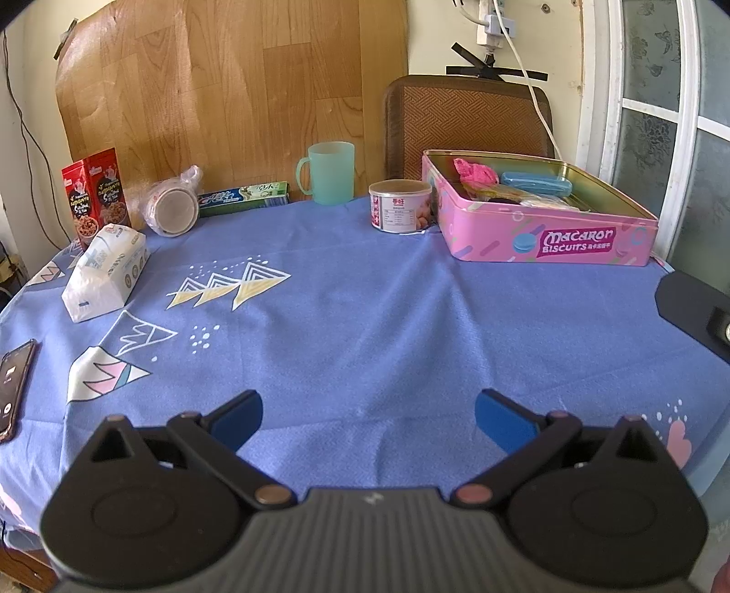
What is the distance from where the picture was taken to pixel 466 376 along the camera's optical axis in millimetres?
233

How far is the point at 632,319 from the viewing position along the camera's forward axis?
0.904ft

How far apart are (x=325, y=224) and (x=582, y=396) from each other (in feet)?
1.251

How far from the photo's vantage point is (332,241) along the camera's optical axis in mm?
409

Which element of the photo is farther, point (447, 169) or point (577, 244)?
point (447, 169)

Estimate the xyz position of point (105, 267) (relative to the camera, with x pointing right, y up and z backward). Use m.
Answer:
(-0.303, 0.052, -0.292)

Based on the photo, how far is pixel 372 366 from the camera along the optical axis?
9.51 inches

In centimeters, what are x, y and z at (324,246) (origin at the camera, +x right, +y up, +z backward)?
(-6.0, 8.1, -40.0)

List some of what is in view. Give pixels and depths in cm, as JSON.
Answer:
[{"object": "blue tablecloth", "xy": [365, 319], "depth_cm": 28.3}]

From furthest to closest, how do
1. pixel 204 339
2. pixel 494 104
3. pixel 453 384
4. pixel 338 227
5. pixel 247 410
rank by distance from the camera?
pixel 494 104
pixel 338 227
pixel 204 339
pixel 453 384
pixel 247 410

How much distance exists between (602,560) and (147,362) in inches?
12.09

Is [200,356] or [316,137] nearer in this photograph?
[200,356]

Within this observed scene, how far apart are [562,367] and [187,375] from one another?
0.292 m

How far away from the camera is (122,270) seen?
0.311 metres

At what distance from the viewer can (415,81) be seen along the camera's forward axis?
0.510 meters

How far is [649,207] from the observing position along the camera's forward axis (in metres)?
0.478

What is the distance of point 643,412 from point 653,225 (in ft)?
0.889

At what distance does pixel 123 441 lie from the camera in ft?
0.226
